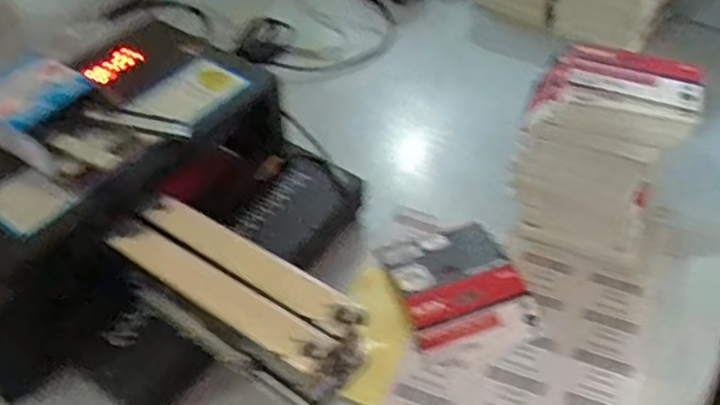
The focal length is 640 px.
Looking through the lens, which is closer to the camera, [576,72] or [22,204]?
[22,204]

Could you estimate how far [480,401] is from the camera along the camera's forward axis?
468 mm

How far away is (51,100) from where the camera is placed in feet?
1.524

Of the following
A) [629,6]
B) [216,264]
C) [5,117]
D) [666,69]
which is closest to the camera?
[216,264]

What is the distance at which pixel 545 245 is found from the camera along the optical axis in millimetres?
564

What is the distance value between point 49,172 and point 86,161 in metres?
0.029

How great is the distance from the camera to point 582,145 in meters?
0.507

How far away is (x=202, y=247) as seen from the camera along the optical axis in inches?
17.00

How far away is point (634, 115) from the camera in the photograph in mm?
488

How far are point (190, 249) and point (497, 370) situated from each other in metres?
0.245

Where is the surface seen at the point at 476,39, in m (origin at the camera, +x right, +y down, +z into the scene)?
(0.144, -0.200, 0.781)

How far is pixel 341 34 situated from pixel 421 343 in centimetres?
45.6

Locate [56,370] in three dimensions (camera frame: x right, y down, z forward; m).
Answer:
(-0.211, 0.117, 0.452)

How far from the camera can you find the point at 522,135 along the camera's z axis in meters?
0.533

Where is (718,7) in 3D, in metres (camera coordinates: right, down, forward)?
(0.442, -0.240, 0.774)

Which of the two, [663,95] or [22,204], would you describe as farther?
[663,95]

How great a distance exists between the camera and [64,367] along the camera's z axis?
1.487 feet

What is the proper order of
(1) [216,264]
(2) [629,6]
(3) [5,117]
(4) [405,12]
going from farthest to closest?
(4) [405,12] → (2) [629,6] → (3) [5,117] → (1) [216,264]

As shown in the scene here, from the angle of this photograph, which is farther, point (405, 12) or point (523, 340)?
point (405, 12)

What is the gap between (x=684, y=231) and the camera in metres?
0.574

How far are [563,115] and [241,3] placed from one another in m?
0.502

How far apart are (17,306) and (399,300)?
278mm

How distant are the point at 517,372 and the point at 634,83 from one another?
24.7 centimetres
